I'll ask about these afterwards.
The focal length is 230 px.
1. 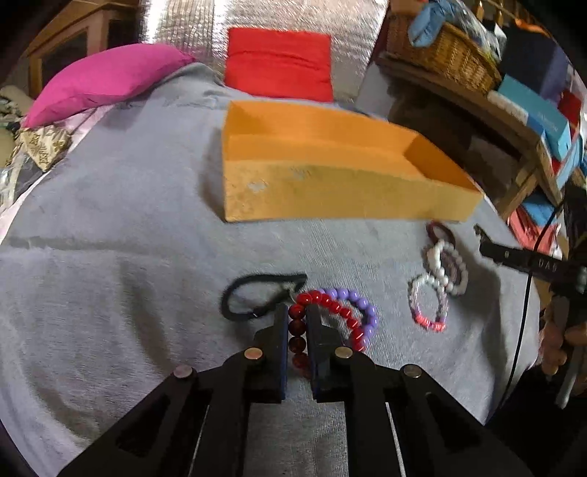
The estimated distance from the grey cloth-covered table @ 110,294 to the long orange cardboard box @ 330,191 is 21 cm.
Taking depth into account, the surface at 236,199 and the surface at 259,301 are 9 cm apart.
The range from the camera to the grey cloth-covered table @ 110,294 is 13 cm.
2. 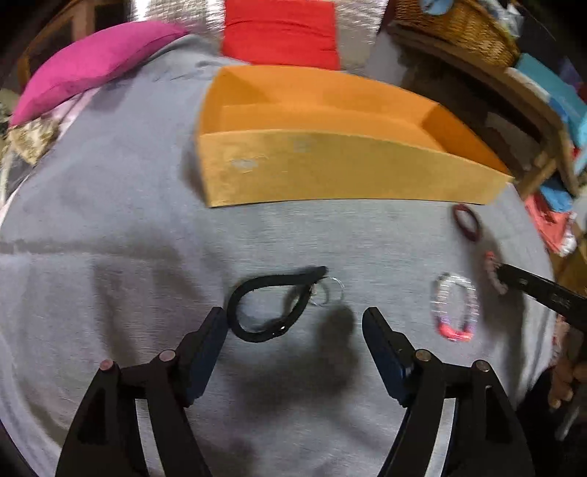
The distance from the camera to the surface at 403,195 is 18 cm.
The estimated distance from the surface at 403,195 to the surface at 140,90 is 48 cm.
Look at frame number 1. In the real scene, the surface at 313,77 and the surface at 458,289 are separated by 80 cm, point to point.
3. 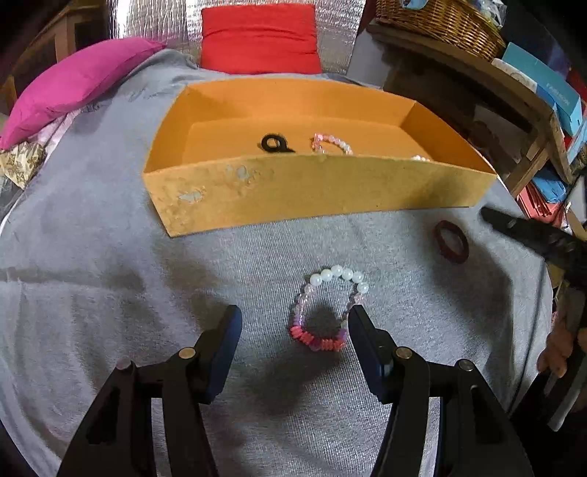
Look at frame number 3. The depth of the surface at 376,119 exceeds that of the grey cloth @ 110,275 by 18 cm.
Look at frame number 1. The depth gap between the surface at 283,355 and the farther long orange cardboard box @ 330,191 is 12 cm.
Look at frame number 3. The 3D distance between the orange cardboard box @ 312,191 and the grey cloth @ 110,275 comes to 17 cm.
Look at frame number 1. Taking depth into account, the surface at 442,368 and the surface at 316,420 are 12 cm apart.
